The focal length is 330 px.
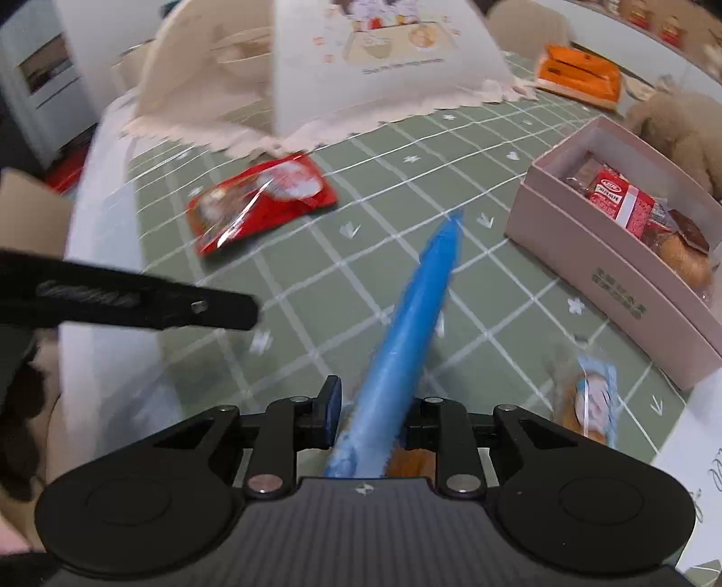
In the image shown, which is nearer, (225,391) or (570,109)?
(225,391)

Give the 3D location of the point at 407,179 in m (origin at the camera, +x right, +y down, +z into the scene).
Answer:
(0.039, -0.113, 0.285)

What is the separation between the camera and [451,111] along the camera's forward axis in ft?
1.18

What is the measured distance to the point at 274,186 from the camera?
0.853 feet

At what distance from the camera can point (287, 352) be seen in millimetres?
203

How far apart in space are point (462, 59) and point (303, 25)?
0.719 ft

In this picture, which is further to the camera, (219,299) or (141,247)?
(141,247)

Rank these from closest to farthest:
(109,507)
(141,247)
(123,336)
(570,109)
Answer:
(109,507) < (123,336) < (141,247) < (570,109)

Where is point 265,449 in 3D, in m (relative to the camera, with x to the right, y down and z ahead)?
(-0.022, 0.032, 0.068)

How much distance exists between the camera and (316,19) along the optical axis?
0.28 metres

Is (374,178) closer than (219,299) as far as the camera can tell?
No

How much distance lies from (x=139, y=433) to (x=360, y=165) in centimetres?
29.0

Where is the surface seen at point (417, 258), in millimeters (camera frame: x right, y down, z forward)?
(38, -34, 237)

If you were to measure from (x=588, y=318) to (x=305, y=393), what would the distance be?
0.655 ft

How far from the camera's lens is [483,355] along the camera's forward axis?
0.640 feet

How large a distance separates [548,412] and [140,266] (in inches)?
13.20

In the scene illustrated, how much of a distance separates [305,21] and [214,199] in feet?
0.78

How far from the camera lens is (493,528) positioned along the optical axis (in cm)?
4.3

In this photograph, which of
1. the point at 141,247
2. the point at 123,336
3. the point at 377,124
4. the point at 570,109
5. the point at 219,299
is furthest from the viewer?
the point at 570,109

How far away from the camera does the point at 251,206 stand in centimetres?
25.2

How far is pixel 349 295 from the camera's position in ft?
0.73

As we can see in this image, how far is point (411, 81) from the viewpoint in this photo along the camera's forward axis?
348 millimetres

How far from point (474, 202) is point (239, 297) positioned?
0.686 ft
